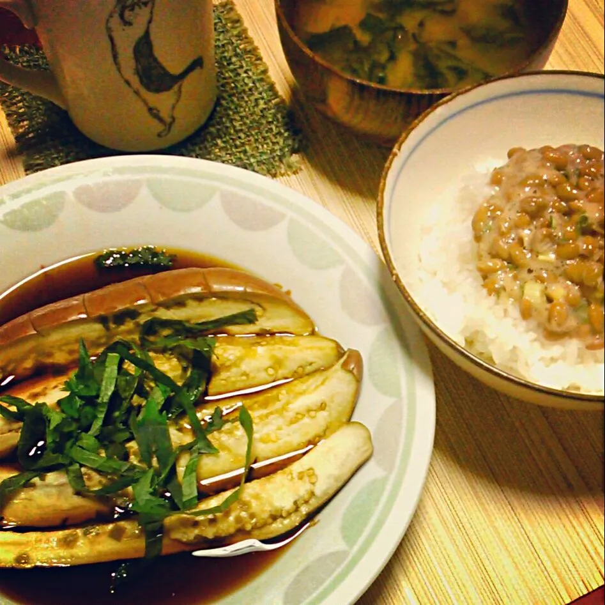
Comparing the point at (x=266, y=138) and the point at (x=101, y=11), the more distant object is the point at (x=266, y=138).
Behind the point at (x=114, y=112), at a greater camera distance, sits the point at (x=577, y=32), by 86 millimetres.
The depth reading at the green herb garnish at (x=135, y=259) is 424 millimetres.
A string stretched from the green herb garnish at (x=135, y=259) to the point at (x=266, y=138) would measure 91 millimetres.
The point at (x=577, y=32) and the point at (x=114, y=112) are 248 millimetres apart.
